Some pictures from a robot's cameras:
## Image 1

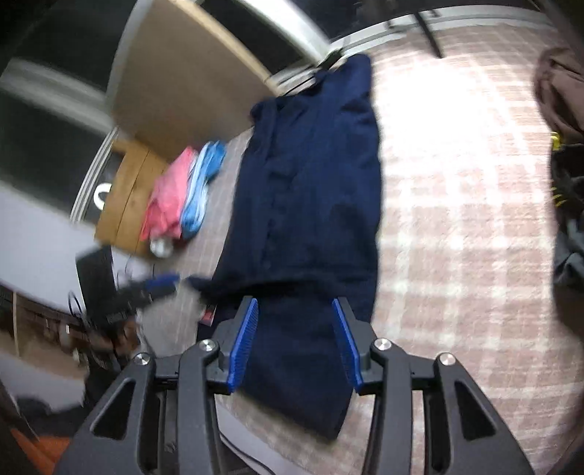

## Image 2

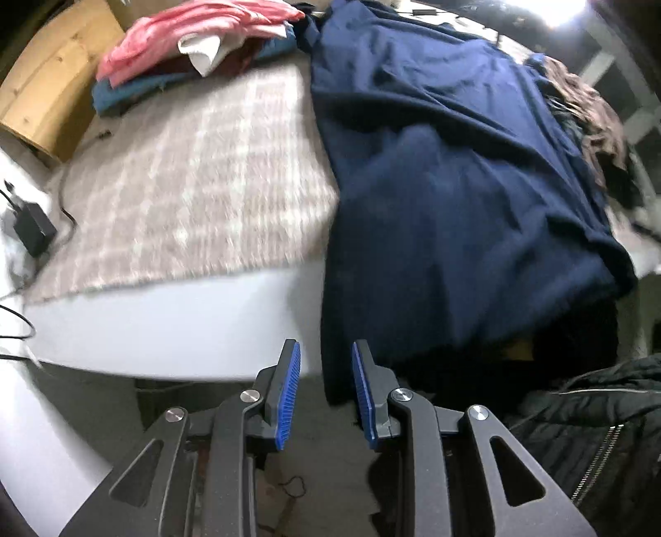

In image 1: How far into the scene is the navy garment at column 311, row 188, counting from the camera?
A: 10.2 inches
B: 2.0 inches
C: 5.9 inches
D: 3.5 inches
A

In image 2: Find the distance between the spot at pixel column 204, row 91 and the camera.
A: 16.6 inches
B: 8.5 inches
B

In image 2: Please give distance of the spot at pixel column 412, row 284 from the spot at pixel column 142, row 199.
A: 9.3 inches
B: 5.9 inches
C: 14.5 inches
A

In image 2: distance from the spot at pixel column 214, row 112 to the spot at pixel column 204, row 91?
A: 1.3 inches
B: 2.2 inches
B

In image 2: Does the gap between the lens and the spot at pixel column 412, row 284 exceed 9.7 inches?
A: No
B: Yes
A

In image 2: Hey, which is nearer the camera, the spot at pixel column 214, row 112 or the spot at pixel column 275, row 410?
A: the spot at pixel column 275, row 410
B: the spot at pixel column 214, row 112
A

